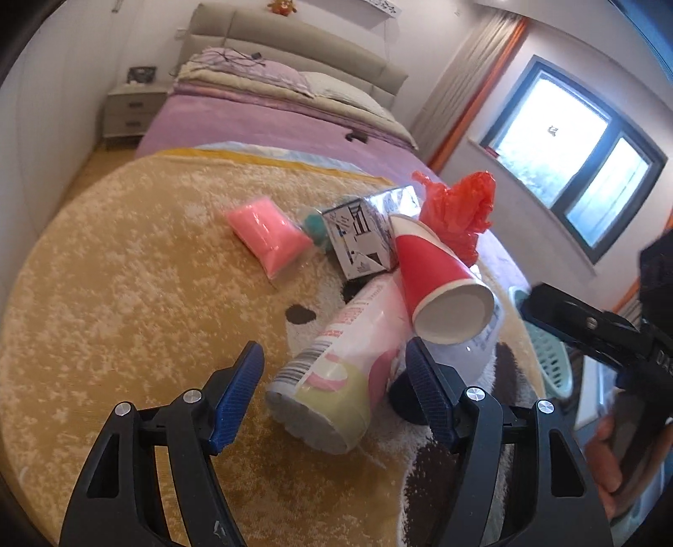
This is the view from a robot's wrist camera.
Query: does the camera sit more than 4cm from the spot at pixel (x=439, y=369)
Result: Yes
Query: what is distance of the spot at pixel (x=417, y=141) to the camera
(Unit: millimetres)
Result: 2341mm
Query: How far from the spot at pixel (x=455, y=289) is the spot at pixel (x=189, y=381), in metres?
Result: 0.147m
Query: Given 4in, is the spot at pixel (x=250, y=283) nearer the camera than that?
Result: No
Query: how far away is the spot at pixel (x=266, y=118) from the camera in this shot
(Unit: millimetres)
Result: 980mm
